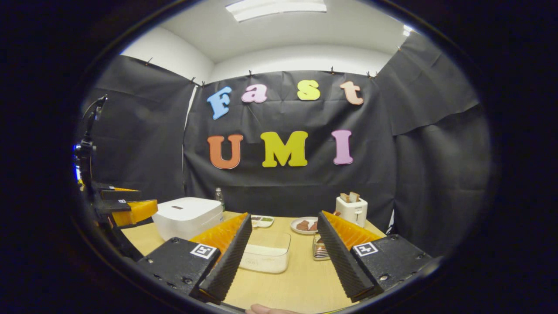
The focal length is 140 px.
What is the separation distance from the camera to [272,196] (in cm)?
107.3

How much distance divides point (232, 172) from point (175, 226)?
793 mm

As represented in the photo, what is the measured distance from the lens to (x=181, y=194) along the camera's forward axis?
0.93 m

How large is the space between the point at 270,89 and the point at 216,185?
1.07 m

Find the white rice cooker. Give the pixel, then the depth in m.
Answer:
[187,217], 0.371 m

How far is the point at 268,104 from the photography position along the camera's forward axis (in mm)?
1113

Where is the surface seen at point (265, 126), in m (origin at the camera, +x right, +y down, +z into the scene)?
(-0.122, -0.308, 1.097)

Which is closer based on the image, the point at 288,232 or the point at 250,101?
the point at 288,232

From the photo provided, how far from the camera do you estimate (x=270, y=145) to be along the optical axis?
1088 millimetres

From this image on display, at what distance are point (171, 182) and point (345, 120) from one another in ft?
5.17

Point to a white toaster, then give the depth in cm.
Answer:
[351,209], 55.1 cm

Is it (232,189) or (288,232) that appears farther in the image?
(232,189)

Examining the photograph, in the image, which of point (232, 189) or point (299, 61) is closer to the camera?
point (232, 189)

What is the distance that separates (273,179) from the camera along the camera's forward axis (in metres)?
1.08

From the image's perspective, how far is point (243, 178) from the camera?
1.10 meters

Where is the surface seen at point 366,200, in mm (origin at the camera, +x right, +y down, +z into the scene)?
(700, 372, 936)

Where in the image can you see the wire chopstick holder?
(319, 250)

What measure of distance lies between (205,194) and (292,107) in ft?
3.66

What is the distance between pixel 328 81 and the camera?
3.578 feet

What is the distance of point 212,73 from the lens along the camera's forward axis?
168.1 cm
